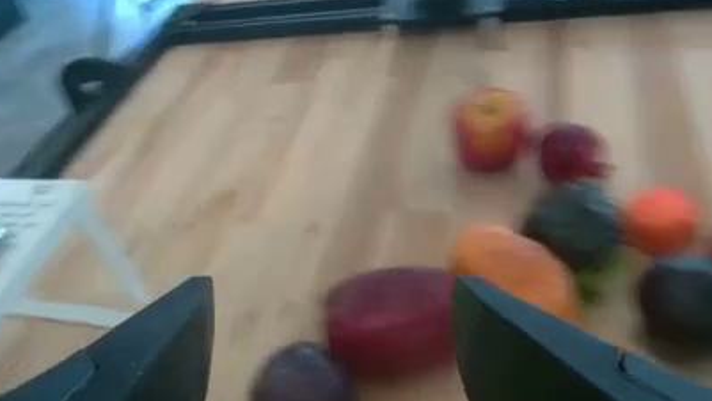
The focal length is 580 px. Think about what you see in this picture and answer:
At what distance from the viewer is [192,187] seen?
533mm

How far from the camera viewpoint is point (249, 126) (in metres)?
0.59

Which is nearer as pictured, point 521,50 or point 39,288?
point 39,288

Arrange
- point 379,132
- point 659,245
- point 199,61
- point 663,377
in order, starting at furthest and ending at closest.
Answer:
1. point 199,61
2. point 379,132
3. point 659,245
4. point 663,377

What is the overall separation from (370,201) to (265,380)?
8.02 inches

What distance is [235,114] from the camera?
615 mm

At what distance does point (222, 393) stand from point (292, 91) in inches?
14.19

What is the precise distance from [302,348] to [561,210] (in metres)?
0.18

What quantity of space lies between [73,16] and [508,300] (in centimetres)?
384.4

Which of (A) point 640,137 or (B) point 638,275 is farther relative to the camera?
(A) point 640,137

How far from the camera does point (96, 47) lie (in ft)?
9.63

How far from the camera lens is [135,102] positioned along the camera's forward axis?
26.50 inches

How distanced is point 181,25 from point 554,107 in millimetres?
504

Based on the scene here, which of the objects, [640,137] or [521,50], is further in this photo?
[521,50]

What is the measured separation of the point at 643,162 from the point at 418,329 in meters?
0.26

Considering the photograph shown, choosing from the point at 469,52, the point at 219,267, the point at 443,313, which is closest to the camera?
the point at 443,313

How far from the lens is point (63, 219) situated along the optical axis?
1.016 ft

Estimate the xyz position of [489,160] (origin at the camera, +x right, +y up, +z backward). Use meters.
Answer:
(0.101, 0.031, -0.459)

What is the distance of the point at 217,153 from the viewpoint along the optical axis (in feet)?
1.86

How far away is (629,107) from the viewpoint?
20.60 inches

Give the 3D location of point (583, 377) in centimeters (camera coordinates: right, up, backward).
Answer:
(2.6, -2.1, -7.1)

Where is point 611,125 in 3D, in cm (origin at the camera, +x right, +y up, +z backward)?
(21.2, 6.3, -50.9)

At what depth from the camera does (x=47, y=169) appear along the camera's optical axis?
23.08 inches
